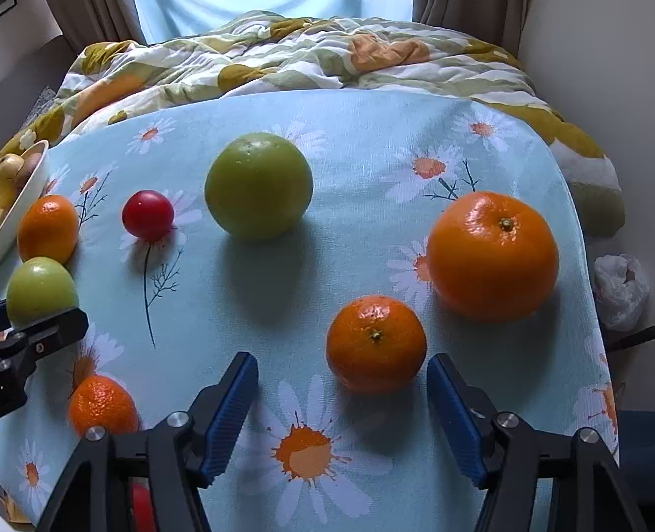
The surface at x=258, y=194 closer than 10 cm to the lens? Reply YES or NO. NO
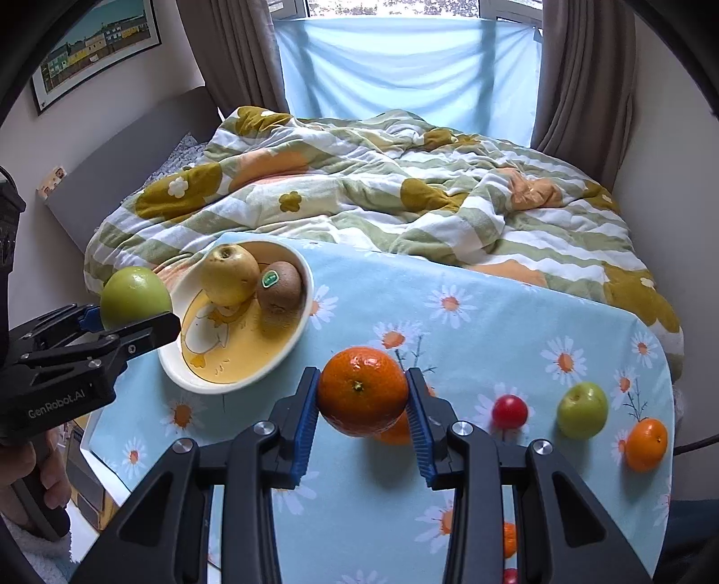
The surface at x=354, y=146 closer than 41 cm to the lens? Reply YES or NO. NO
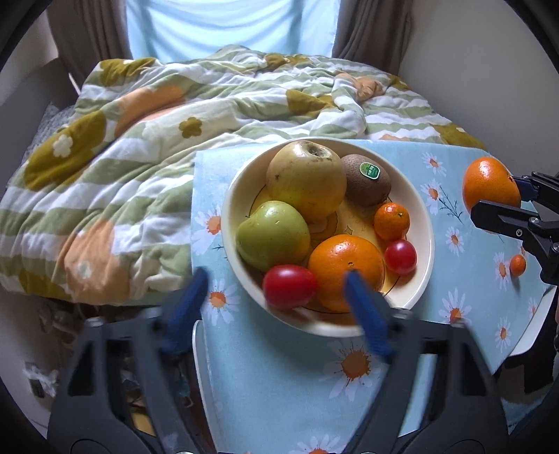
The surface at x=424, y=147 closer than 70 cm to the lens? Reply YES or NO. YES
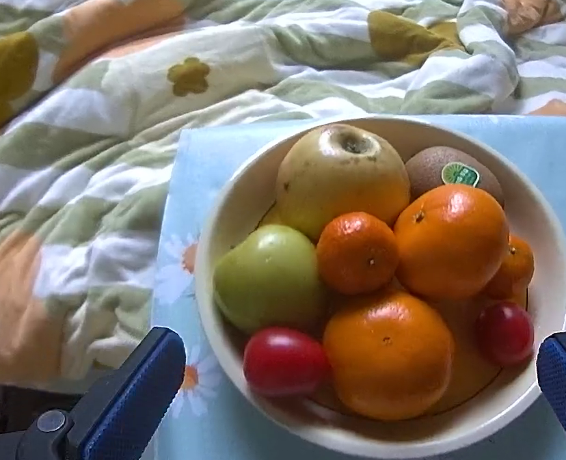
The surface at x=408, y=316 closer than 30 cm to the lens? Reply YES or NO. YES
